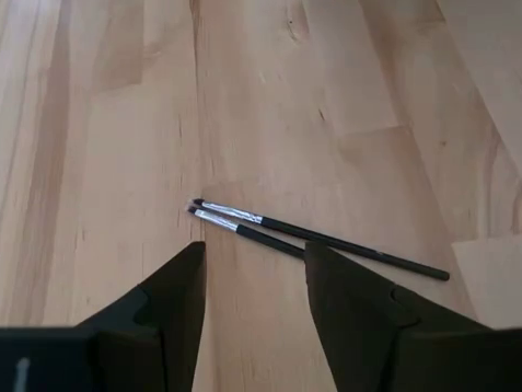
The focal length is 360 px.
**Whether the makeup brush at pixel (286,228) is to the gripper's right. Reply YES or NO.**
YES

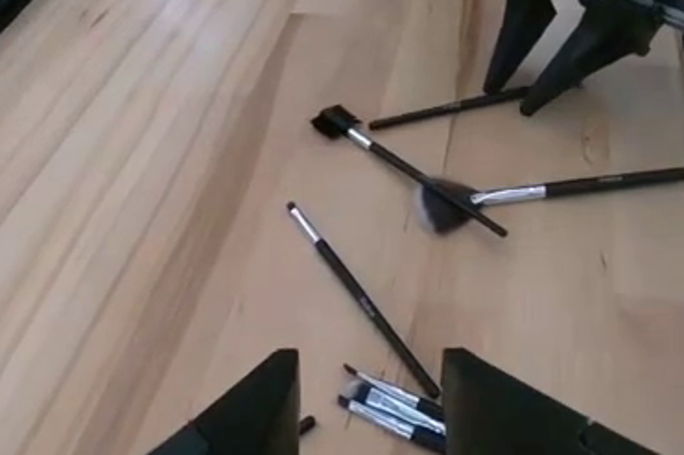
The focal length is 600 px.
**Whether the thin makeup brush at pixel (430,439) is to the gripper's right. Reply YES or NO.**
YES

